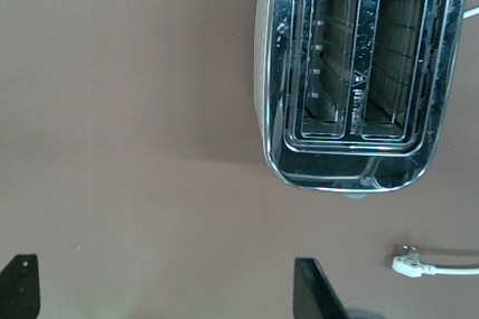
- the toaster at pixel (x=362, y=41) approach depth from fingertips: 20 centimeters
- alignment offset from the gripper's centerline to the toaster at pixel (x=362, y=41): right 14 centimeters; up 9 centimeters
